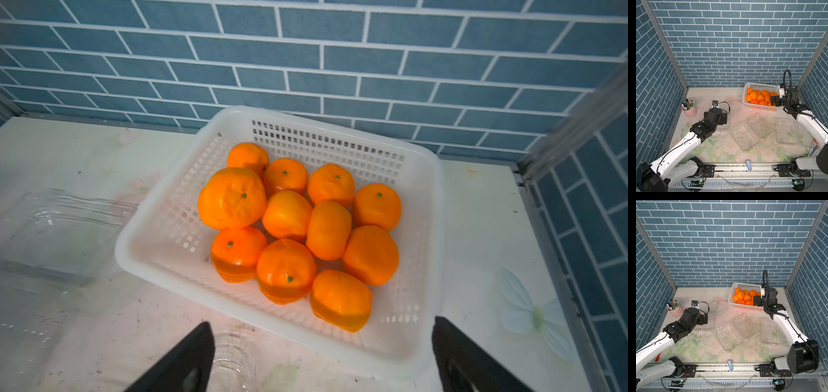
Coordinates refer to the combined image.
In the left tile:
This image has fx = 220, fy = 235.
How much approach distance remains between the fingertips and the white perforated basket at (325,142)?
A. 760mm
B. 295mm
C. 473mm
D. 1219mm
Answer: B
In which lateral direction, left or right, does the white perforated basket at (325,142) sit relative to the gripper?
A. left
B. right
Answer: B
